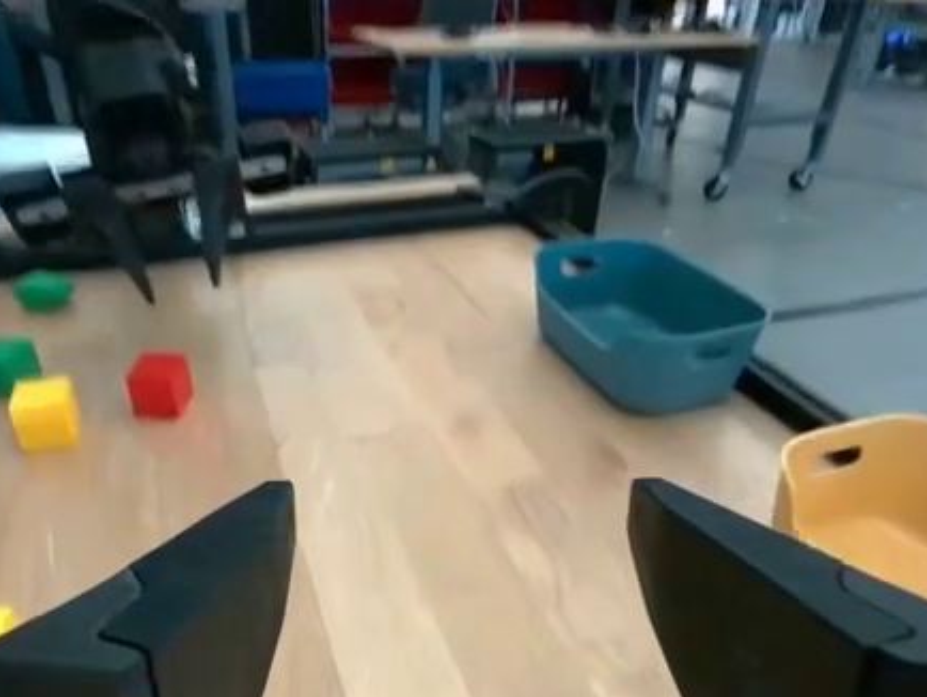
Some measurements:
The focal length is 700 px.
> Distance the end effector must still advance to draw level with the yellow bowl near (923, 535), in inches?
7.5 inches
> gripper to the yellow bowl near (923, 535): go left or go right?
right
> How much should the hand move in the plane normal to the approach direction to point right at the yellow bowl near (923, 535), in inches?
right by 9.6 inches, down by 5.0 inches
